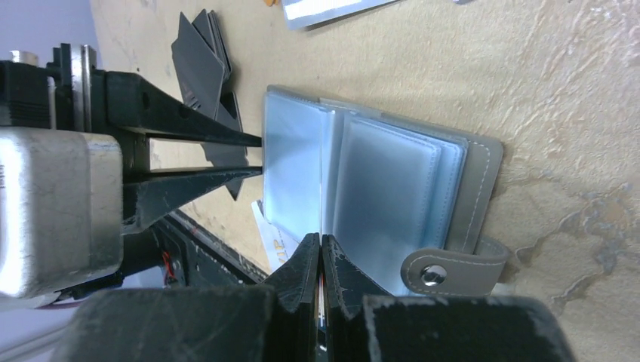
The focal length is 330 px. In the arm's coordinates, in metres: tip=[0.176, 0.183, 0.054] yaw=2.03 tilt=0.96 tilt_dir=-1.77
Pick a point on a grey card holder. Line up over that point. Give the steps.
Grey card holder: at (396, 175)
Going straight down, the gripper lands at: (372, 223)
Error right in the picture ~ 0.013 m
Error up in the picture ~ 0.028 m
Picture right, in the arm's axes = (cos(yaw), sin(yaw)) = (cos(2.03), sin(2.03)) = (-0.443, 0.896)
Picture up, in the arm's axes = (-sin(yaw), cos(yaw)) = (-0.896, -0.443)
Move = error right * picture right + error up * picture up = 0.013 * (-0.443, 0.896) + 0.028 * (-0.896, -0.443) = (-0.031, -0.001) m
Goal = tip + move = (0.176, 0.183) + (-0.031, -0.001) = (0.145, 0.182) m
Length of the move = sqrt((-0.031)**2 + (-0.001)**2) = 0.031 m
Lined up already (within 0.02 m)? 0.031 >= 0.02, so no
